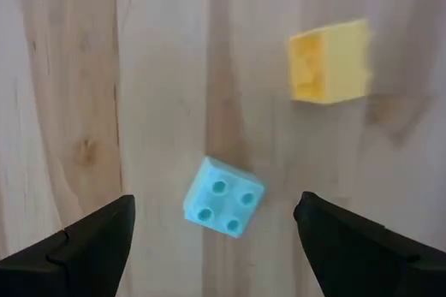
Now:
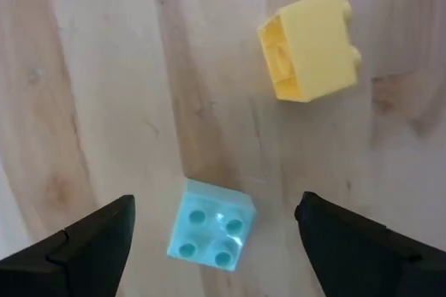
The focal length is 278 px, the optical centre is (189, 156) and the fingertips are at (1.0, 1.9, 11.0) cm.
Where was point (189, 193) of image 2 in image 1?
[214, 168]
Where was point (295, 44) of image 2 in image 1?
[327, 58]
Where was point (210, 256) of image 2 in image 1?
[223, 222]
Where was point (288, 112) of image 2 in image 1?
[299, 111]
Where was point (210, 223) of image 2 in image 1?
[228, 194]
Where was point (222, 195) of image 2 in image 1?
[238, 172]
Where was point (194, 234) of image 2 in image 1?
[213, 202]
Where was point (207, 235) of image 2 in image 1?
[223, 204]
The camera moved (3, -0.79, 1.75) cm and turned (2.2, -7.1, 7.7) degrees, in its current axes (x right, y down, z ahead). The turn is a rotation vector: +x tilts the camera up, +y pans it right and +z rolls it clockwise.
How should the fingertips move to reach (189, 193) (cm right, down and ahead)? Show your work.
Match in image 1: (214, 168)
Lens distortion: small
Without the rotation = (214, 168) rotated by (-2.2, 7.1, -7.7) degrees = (251, 173)
Shift in x = 251 − 189 = 62 px
Pixels from centre = 251 − 189 = 62 px
Depth = (focal length × move right − pixels from centre × move ahead) / shift = (278 × 3 − 62 × 1.75) / 62 = (834 − 108.5) / 62 = 725.5 / 62 = 11.7 cm
Right of the camera = (x − centre x) × depth / focal length = (189 − 189) × 11.7 / 278 = 0.0 cm
Down from the camera = (y − centre y) × depth / focal length = (193 − 156) × 11.7 / 278 = 1.6 cm
Offset = (right, down, depth) − fingertips = (0.0, 1.6, 11.7) − (1.0, 1.9, 11.0) = (-1.0, -0.3, 0.7) cm
Would the fingertips close on that exact spot? maybe
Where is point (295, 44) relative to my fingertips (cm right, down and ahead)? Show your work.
Match in image 1: (327, 58)
Lens distortion: small
Without the rotation = (327, 58) rotated by (-2.2, 7.1, -7.7) degrees = (355, 43)
Shift in x = 355 − 295 = 60 px
Pixels from centre = 355 − 189 = 166 px
Depth = (focal length × move right − pixels from centre × move ahead) / shift = (278 × 3 − 166 × 1.75) / 60 = (834 − 290.5) / 60 = 543.5 / 60 = 9.1 cm
Right of the camera = (x − centre x) × depth / focal length = (295 − 189) × 9.1 / 278 = 3.5 cm
Down from the camera = (y − centre y) × depth / focal length = (44 − 156) × 9.1 / 278 = -3.7 cm
Offset = (right, down, depth) − fingertips = (3.5, -3.7, 9.1) − (1.0, 1.9, 11.0) = (2.5, -5.6, -1.9) cm
Would the fingertips close on that exact spot? no
